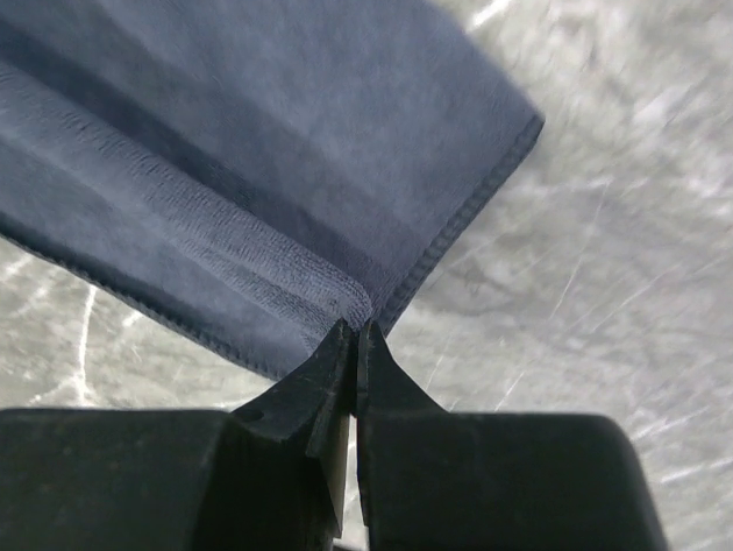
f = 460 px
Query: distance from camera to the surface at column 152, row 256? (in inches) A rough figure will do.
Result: 8 in
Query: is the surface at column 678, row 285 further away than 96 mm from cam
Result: yep
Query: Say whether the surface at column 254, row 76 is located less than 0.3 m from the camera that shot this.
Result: yep
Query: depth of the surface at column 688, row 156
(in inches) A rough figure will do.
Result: 7 in
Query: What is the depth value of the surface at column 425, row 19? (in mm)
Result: 158 mm
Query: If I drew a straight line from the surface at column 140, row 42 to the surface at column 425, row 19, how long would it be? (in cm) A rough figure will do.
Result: 10 cm
